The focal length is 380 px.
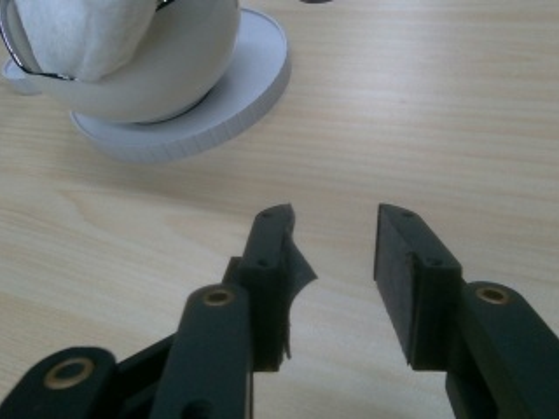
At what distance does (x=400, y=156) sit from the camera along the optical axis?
0.691ft

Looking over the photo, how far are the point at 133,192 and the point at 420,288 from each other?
0.204m

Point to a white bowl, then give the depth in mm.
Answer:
(166, 79), 206 mm

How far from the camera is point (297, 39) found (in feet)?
0.968

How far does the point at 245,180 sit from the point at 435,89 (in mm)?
133

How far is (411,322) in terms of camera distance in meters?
0.076

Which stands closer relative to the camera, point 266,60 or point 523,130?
point 523,130

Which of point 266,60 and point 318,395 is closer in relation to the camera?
point 318,395

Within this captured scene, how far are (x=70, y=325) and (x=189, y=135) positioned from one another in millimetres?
123

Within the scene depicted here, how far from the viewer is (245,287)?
7.7 centimetres

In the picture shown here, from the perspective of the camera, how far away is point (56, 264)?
21.9cm

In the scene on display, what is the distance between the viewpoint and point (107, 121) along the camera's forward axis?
258 millimetres

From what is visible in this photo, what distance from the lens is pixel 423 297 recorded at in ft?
0.242

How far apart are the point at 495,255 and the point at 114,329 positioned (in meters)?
0.184

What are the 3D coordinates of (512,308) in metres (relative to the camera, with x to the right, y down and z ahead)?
(0.041, 0.017, 0.064)

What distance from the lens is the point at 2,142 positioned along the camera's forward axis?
0.973 ft

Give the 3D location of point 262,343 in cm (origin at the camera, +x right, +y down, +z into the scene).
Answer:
(-0.3, 2.8, 7.9)

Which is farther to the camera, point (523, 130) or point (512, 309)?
point (523, 130)
